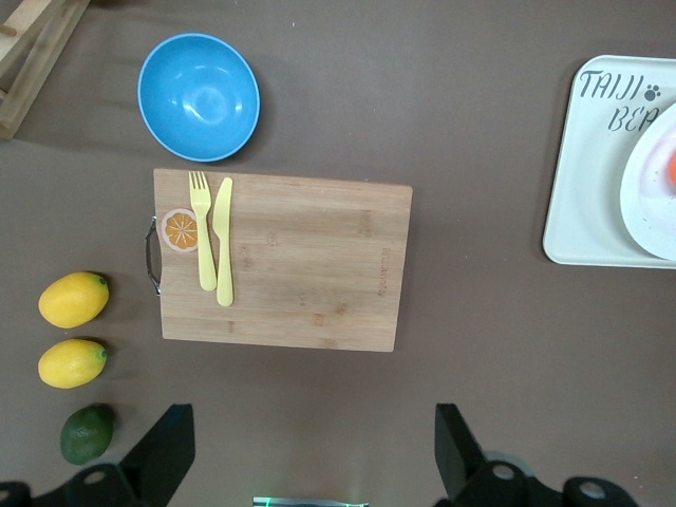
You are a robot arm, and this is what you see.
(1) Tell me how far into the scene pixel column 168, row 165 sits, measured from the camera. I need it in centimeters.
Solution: 52.0
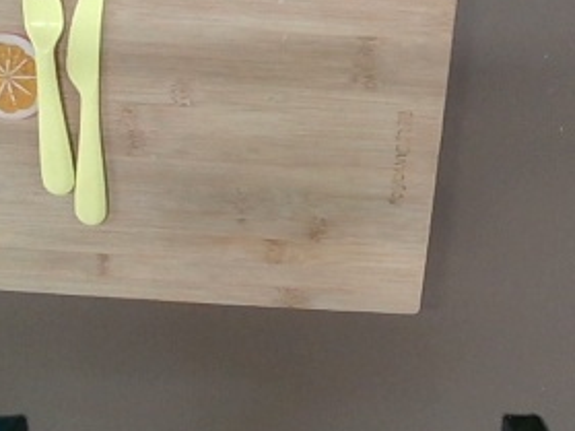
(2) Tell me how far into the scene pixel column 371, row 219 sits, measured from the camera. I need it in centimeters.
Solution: 56.8
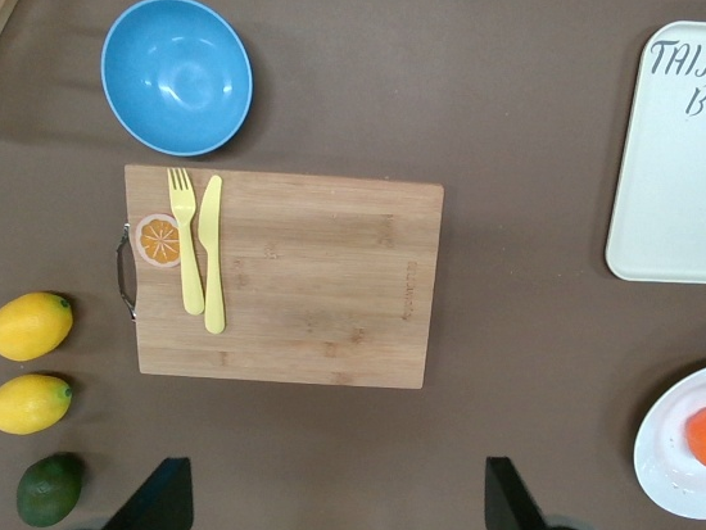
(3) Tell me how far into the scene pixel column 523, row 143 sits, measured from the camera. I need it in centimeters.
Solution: 51.6
